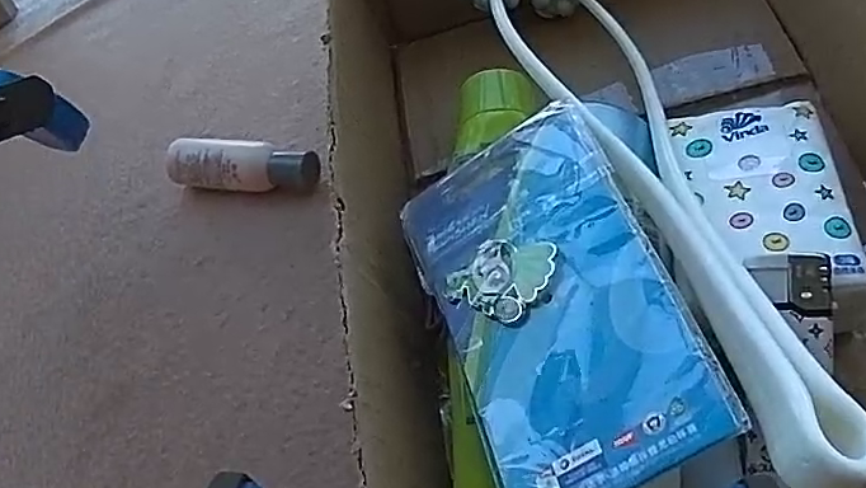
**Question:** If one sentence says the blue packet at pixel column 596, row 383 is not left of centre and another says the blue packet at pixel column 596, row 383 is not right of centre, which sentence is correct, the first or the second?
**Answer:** the first

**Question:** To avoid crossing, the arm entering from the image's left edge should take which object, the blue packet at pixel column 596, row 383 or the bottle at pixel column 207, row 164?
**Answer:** the bottle

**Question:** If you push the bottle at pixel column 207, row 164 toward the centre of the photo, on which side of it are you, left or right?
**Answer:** left

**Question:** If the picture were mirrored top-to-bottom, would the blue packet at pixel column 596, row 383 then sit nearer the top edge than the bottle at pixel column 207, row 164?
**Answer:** yes

